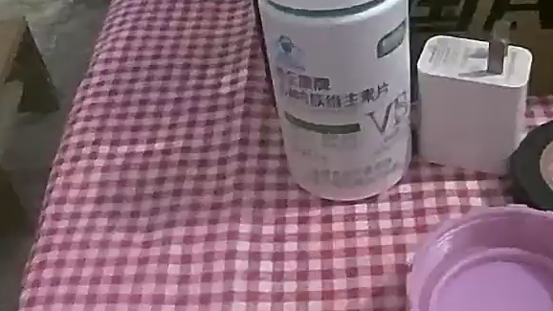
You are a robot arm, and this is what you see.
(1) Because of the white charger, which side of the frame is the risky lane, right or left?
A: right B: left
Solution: A
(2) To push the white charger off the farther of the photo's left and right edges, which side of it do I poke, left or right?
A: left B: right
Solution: B
